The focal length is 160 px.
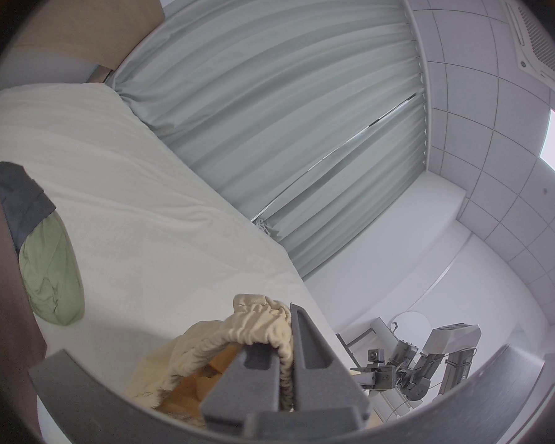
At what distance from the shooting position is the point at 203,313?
1.059 ft

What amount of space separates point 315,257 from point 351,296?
2.609ft

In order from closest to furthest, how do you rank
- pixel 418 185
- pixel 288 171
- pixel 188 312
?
pixel 188 312
pixel 288 171
pixel 418 185

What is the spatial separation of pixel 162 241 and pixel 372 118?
5.775 feet

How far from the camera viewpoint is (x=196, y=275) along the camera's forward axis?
0.393 m

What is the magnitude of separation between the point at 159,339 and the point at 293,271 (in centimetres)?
120.1

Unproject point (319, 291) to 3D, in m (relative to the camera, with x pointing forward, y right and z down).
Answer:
(2.135, 0.591, 0.991)

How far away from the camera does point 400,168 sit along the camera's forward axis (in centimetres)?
171.9

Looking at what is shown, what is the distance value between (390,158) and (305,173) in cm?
112.6

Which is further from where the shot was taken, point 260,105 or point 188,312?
point 260,105

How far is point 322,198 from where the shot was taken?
1.491m

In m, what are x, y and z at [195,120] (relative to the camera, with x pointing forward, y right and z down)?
(0.814, -0.499, -0.612)

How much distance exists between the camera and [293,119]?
1.003m

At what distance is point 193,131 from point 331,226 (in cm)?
160.6

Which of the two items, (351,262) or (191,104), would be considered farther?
(351,262)

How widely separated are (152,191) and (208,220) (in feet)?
0.901

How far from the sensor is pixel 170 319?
0.243 meters

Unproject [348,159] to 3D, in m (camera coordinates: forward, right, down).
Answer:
(1.352, 0.649, -0.579)

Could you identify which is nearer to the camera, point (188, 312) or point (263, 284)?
point (188, 312)

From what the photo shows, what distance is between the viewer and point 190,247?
17.73 inches

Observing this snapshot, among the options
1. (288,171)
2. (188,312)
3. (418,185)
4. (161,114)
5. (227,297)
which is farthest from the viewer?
(418,185)

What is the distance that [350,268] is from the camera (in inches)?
82.25

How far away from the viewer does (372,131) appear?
1273 mm
